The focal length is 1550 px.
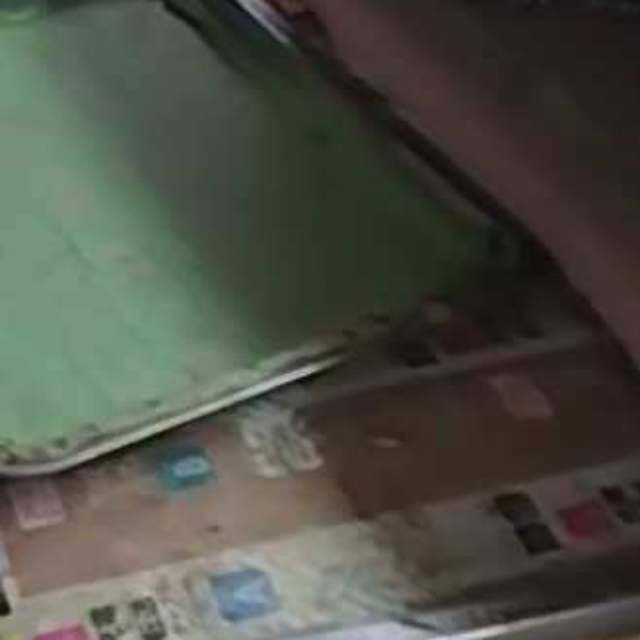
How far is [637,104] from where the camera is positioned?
28.19 inches

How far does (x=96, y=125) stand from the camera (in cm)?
67.7

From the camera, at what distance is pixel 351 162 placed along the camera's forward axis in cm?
65.2

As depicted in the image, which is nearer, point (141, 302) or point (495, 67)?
point (141, 302)

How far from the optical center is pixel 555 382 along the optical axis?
0.590 meters

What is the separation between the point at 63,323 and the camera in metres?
0.576

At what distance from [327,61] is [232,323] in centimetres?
17.8

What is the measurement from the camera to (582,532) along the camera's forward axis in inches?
21.09

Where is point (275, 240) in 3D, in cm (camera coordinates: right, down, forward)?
(-1.8, -3.2, 61.9)

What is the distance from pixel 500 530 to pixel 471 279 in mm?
118

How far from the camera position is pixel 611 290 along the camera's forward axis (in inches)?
24.21

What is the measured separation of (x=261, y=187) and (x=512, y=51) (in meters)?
0.173

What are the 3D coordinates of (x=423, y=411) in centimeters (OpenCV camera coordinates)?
(3.7, 3.3, 56.9)

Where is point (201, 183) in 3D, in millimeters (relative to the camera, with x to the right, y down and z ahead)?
(-50, -57, 646)

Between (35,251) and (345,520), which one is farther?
(35,251)

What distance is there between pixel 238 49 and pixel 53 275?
0.179 meters

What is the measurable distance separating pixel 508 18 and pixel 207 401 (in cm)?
31.8

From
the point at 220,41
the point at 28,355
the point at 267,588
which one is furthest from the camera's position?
the point at 220,41

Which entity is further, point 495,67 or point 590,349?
point 495,67

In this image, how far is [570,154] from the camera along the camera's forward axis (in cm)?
67.9

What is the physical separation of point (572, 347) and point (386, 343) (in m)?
0.077

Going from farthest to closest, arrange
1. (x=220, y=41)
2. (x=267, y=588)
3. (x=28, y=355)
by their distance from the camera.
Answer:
(x=220, y=41) > (x=28, y=355) > (x=267, y=588)

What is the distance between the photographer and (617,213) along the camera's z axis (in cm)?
65.1
